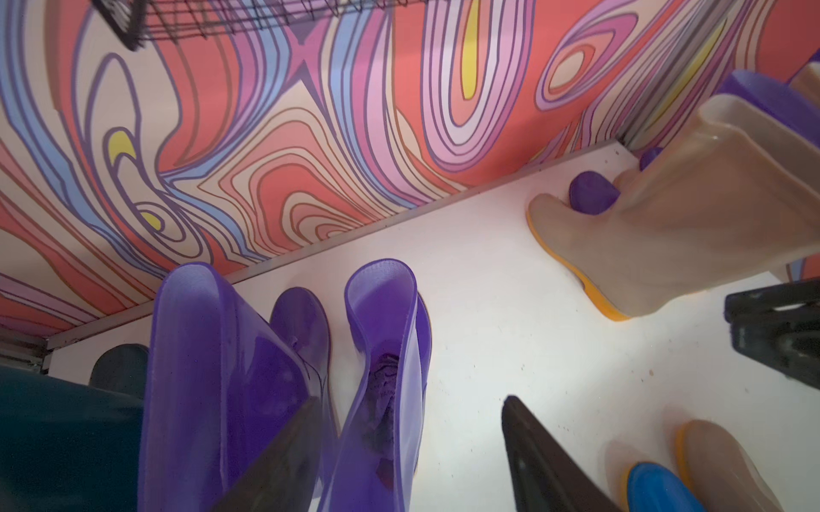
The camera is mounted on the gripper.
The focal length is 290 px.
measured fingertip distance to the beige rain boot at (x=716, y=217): 0.365 metres.
